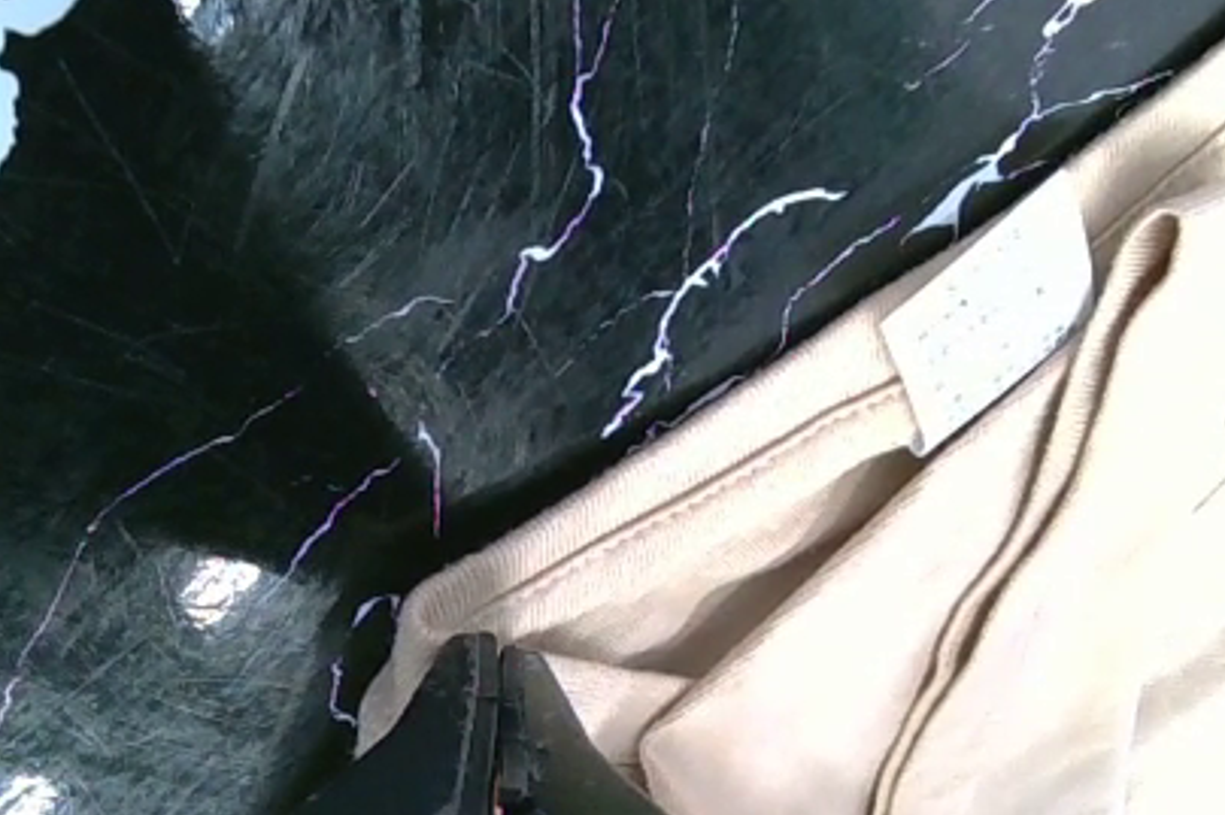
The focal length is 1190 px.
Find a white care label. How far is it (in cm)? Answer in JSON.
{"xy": [986, 322], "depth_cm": 15.1}
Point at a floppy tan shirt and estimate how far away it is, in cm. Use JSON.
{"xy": [1129, 619], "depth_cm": 21.1}
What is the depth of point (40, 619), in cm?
12.8
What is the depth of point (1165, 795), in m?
0.291
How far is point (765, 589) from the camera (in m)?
0.169
